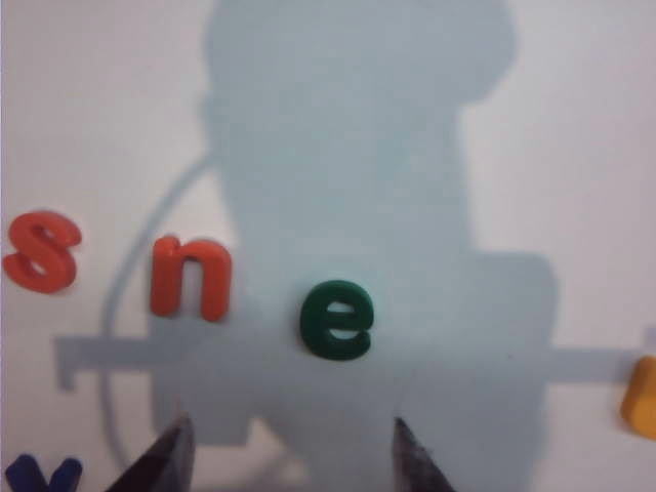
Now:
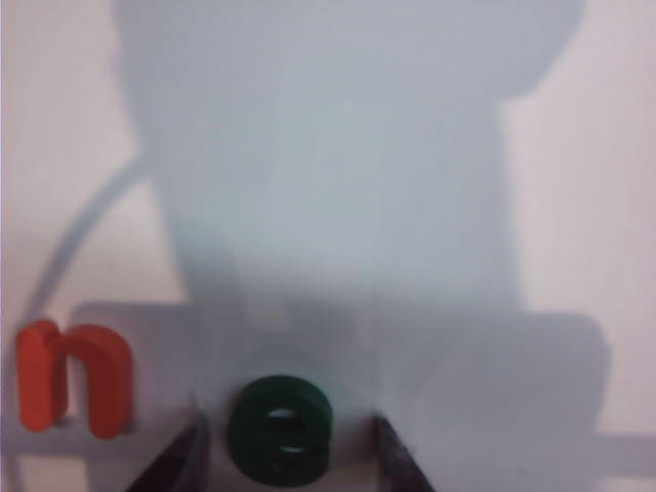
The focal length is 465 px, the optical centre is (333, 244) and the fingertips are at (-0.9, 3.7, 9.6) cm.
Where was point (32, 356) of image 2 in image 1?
[163, 258]
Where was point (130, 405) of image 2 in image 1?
[229, 299]
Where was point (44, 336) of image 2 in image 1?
[172, 246]
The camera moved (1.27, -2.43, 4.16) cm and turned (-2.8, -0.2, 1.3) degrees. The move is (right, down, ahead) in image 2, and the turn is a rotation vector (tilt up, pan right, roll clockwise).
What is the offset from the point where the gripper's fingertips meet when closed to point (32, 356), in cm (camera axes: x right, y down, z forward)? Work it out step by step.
In image 1: (163, 258)
Lens distortion: small
Without the rotation = (163, 258) rotated by (2.8, 0.2, -1.3) degrees = (165, 239)
Parallax in x = 165 - 32 = 133 px
Pixels from centre = 165 - 333 = -168 px
Depth = (focal length * move right - pixels from centre * move ahead) / parallax = (465 * 1.27 - (-168) * 4.16) / 133 = (590.55 - (-698.88)) / 133 = 1289.43 / 133 = 9.7 cm
Right of the camera = (x - centre x) * depth / focal length = (32 - 333) * 9.7 / 465 = -6.3 cm
Down from the camera = (y - centre y) * depth / focal length = (356 - 244) * 9.7 / 465 = 2.3 cm
From the fingertips = (right, down, depth) - fingertips = (-6.3, 2.3, 9.7) - (-0.9, 3.7, 9.6) = (-5.4, -1.4, 0.1) cm
Between the fingers? no
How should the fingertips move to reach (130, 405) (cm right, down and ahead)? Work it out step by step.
In image 1: (229, 299)
Lens distortion: small
Without the rotation = (229, 299) rotated by (2.8, 0.2, -1.3) degrees = (232, 278)
Parallax in y = 278 - 405 = -127 px
Pixels from centre = 278 - 244 = 34 px
Depth = (focal length * move down - pixels from centre * move ahead) / parallax = (465 * (-2.43) - 34 * 4.16) / (-127) = (-1129.95 - 141.44) / (-127) = -1271.39 / (-127) = 10.0 cm
Right of the camera = (x - centre x) * depth / focal length = (130 - 333) * 10.0 / 465 = -4.4 cm
Down from the camera = (y - centre y) * depth / focal length = (405 - 244) * 10.0 / 465 = 3.5 cm
From the fingertips = (right, down, depth) - fingertips = (-4.4, 3.5, 10.0) - (-0.9, 3.7, 9.6) = (-3.5, -0.2, 0.4) cm
Between the fingers? maybe
